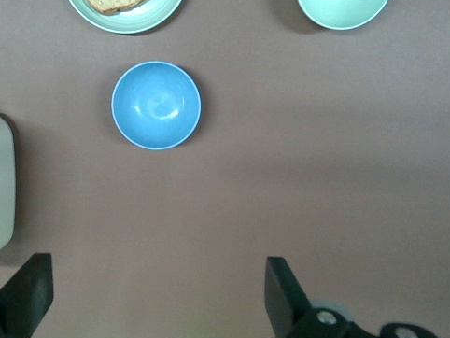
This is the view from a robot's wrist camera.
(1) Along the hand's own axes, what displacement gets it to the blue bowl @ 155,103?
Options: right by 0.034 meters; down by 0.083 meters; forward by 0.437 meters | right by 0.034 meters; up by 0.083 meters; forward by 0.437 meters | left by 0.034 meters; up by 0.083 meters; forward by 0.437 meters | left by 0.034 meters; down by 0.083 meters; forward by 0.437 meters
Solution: left by 0.034 meters; up by 0.083 meters; forward by 0.437 meters
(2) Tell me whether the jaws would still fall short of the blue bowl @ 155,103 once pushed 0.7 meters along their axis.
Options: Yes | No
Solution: No
